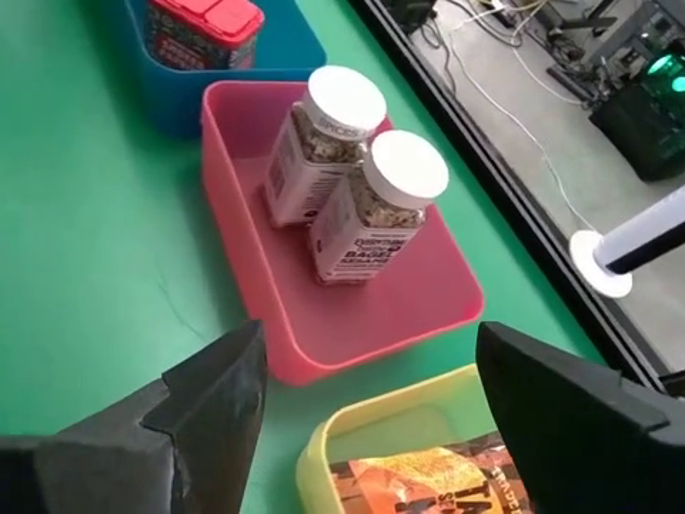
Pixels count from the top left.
1. Work out how far the packet @ (435, 483) is from the camera's viewpoint. Give it in centimetres.
24.2
